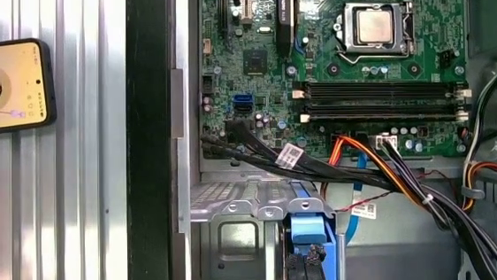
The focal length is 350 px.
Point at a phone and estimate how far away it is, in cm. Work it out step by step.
Position in the image: (28, 106)
Opposite edges: (28, 39), (28, 128)
Span in pixels = 128 - 39 = 89 px
Actual span ≈ 7.9 cm
Distance = focal length × actual span / span in pixels = 350 × 7.9 / 89 = 31.1 cm
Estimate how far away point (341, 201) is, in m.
0.284
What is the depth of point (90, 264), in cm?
32.3
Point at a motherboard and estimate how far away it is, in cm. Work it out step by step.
Position in the image: (332, 13)
Opposite edges: (202, 35), (464, 35)
Span in pixels = 464 - 202 = 262 px
Actual span ≈ 24.3 cm
Distance = focal length × actual span / span in pixels = 350 × 24.3 / 262 = 32.5 cm
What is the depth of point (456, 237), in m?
0.255
